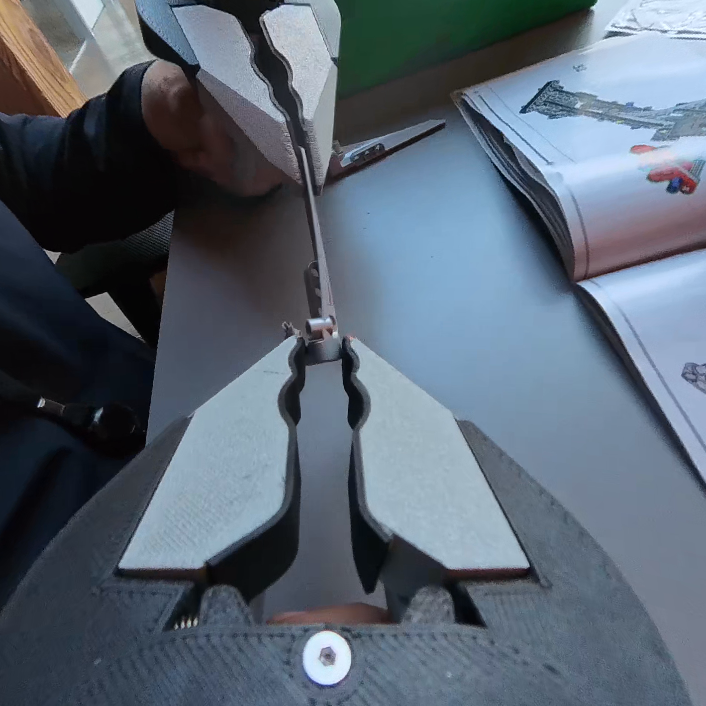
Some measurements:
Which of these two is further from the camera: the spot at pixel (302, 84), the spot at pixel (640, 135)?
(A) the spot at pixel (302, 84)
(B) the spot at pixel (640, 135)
B

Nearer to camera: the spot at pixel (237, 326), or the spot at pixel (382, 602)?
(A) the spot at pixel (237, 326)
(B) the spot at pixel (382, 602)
B

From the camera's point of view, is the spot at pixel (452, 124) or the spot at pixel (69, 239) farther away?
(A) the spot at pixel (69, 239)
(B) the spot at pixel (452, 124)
A

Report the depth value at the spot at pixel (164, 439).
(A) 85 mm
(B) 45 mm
A

